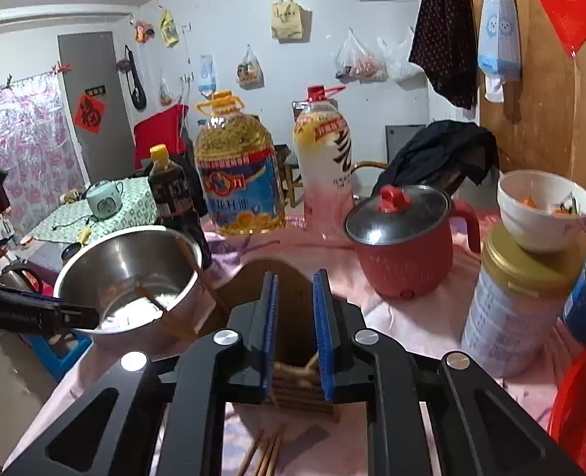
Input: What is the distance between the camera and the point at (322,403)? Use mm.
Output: 278 millimetres
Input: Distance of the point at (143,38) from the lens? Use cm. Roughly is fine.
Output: 223 centimetres
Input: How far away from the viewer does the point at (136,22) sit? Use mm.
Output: 2127 millimetres
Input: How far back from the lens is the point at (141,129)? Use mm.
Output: 2621 millimetres
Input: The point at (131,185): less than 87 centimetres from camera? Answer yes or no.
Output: no
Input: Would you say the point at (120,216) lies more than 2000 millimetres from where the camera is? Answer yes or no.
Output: no
